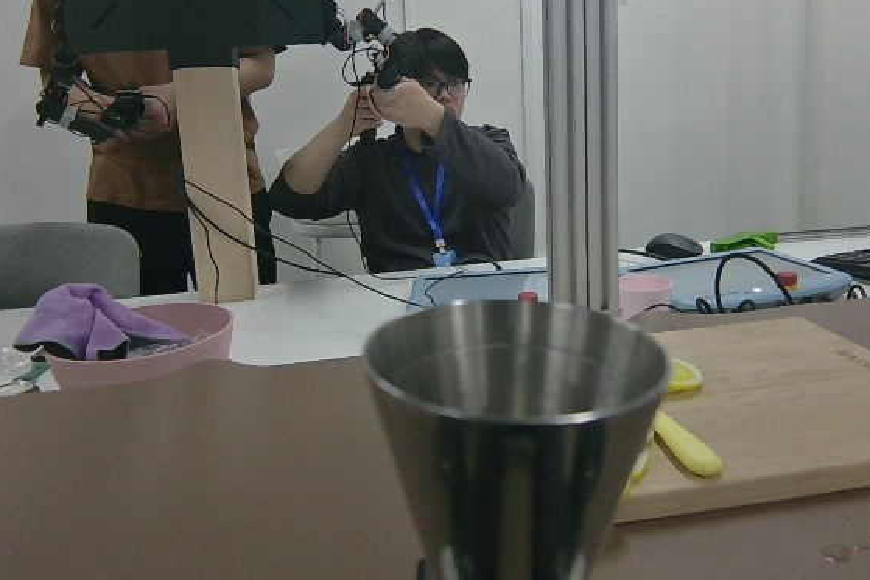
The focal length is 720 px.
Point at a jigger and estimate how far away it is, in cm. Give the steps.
Location: (486, 443)
Opposite edges: (388, 440), (645, 440)
Apparent span = 645 - 388 = 257 px
Physical span ~ 6.7 cm
Depth = focal length * physical span / apparent span = 720 * 6.7 / 257 = 18.8 cm
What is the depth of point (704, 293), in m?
1.046
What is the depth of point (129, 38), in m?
1.141
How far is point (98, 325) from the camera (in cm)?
75.3
